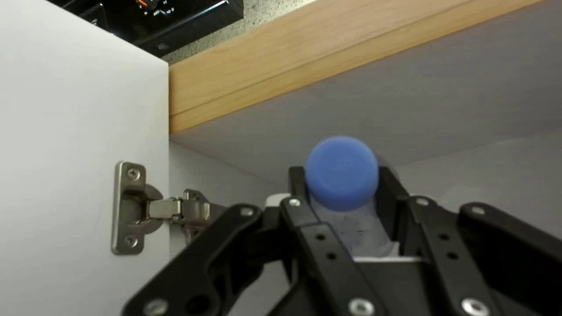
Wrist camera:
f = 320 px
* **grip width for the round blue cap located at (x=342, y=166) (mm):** 36
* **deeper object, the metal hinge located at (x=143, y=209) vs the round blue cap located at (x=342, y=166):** metal hinge
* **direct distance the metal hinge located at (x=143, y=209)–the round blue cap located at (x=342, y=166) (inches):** 5.9
